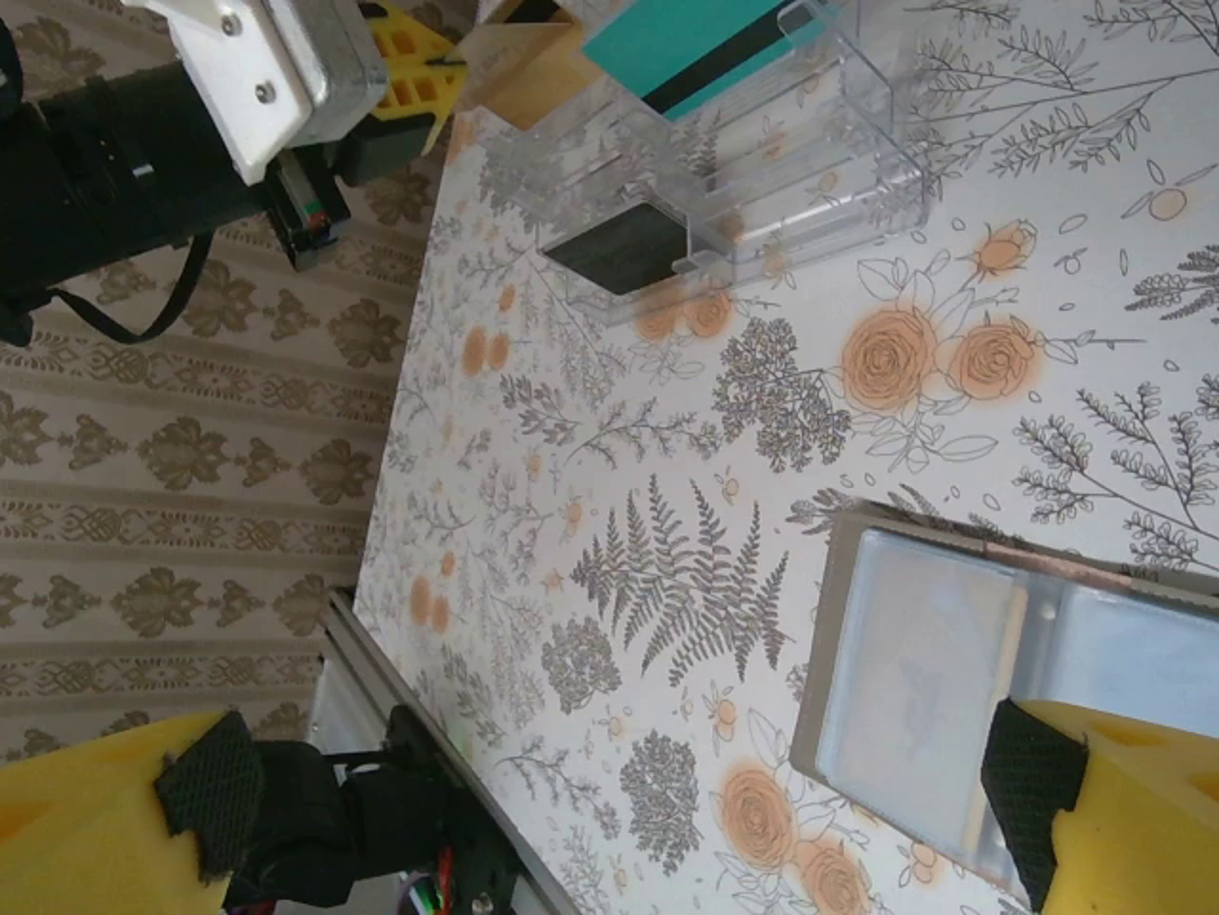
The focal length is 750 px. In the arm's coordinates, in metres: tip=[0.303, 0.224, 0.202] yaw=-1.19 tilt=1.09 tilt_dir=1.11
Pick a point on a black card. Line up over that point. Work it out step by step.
Black card: pixel (619, 250)
Where the gripper would land: (1140, 692)
Offset right in the image ≈ -0.182 m
Offset up in the image ≈ 0.213 m
Image right, in the arm's axes = (cos(yaw), sin(yaw)) = (cos(-1.19), sin(-1.19)) = (0.372, -0.928)
Image up, in the arm's axes = (-sin(yaw), cos(yaw)) = (0.928, 0.372)
Move = offset right × image right + offset up × image up = -0.182 × (0.372, -0.928) + 0.213 × (0.928, 0.372) = (0.130, 0.248) m
New position = tip + move = (0.303, 0.224) + (0.130, 0.248) = (0.433, 0.472) m
Distance to move = √(0.130² + 0.248²) = 0.280 m
Lined up already (within 0.02 m)? 0.280 ≥ 0.02, so no
